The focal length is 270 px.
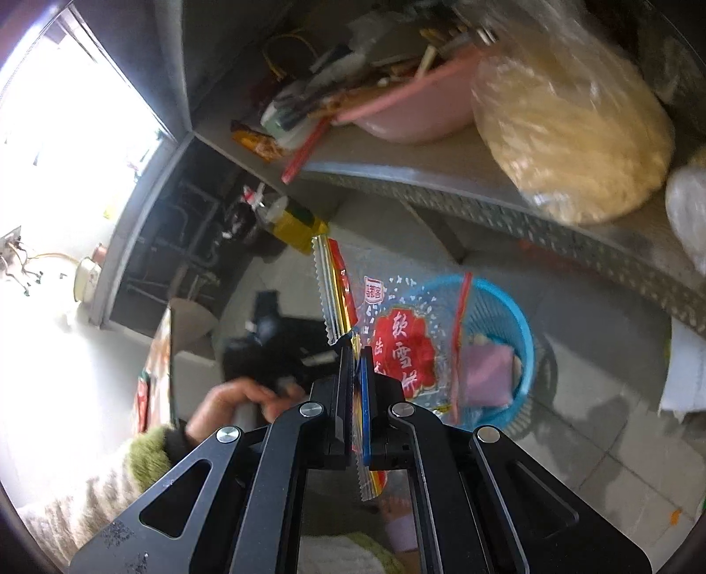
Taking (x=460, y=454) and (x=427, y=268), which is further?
(x=427, y=268)

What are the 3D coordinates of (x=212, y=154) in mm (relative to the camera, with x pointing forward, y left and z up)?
(1093, 755, 715)

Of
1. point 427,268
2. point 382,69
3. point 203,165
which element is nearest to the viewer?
point 382,69

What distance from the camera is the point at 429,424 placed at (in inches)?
3.05

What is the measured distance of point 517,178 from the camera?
0.149 metres

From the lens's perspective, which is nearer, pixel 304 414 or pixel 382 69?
pixel 304 414

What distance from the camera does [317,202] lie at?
1.028 meters

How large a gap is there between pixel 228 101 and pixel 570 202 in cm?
100.1

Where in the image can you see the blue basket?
[521, 335]

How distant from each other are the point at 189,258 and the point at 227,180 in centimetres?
51.5

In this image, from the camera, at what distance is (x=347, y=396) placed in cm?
9.7

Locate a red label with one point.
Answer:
(401, 349)

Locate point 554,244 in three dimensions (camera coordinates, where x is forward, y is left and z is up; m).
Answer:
(0.157, -0.145, 0.036)

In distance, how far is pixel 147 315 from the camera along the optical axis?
112.8 cm

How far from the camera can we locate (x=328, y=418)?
8.6 cm

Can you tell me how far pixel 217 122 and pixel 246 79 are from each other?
187 mm

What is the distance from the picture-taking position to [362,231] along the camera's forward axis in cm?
95.0

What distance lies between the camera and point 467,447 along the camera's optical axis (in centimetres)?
7.2

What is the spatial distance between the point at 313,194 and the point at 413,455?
1053 mm

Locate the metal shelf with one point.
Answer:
(441, 176)
